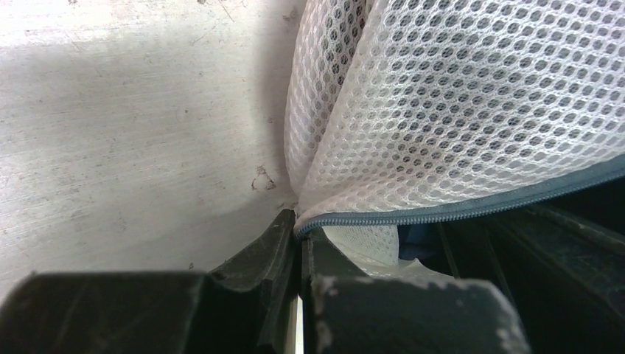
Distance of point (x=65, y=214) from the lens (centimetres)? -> It's roughly 10.5 centimetres from the lens.
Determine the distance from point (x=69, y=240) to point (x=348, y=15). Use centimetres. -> About 11.9 centimetres, straight-line.
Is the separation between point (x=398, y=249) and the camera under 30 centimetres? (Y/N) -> Y.
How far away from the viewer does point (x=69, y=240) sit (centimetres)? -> Maybe 10.7 centimetres.
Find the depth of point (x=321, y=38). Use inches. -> About 4.1 inches.
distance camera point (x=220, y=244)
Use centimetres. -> About 14.4 centimetres from the camera.
